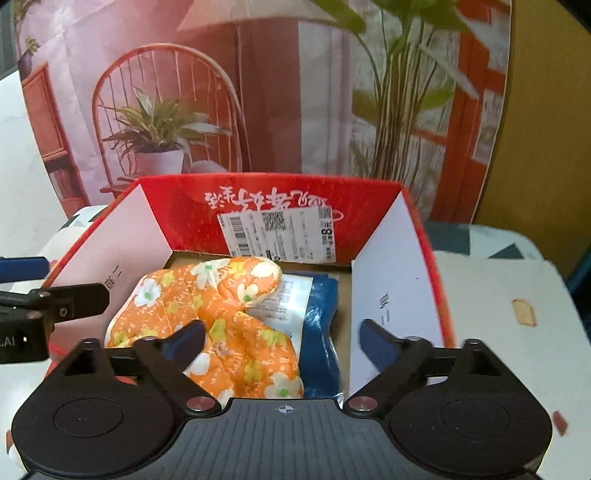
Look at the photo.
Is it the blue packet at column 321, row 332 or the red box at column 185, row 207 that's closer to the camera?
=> blue packet
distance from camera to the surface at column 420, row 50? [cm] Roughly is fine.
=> 33
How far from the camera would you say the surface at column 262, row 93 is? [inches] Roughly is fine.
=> 18
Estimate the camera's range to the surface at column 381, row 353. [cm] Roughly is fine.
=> 11
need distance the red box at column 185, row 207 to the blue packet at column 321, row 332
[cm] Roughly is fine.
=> 21
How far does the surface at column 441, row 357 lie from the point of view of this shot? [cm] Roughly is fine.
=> 8
